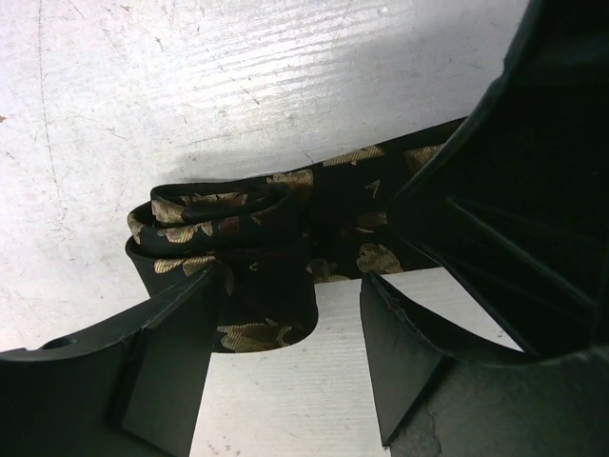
### Depth of the point at [544, 261] from the viewer, in cm? Format: JSON
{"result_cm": 8.1}

### Which one is closer to the lens, the point at [252, 115] or the point at [546, 166], in this image? Format: JSON
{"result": "point at [546, 166]"}

### What is the distance between the camera and the point at [419, 342], in cm? Format: JSON
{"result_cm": 7.6}

### What's the straight distance from the point at [367, 406] over to the point at [544, 261], in cm? Format: JSON
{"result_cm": 16.5}

### How far does the camera sit from the point at [482, 106], in cm? Format: JSON
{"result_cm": 7.6}

### Please report the distance between the lens and the point at [367, 406]. (in cm) Format: JSON
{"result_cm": 21.6}

### Looking at this photo, what's the depth of the point at [185, 441], in cm? Format: JSON
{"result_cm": 10.7}

### Give an estimate of the distance between the point at [482, 106] and the point at [546, 166]. (in cm) Format: JSON
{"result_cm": 1.7}

